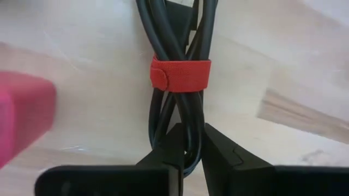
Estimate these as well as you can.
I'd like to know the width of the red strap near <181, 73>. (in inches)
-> 0.6 in
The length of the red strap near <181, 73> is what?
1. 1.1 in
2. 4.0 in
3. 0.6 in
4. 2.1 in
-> 1. 1.1 in
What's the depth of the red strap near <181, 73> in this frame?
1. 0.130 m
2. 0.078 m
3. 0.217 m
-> 2. 0.078 m
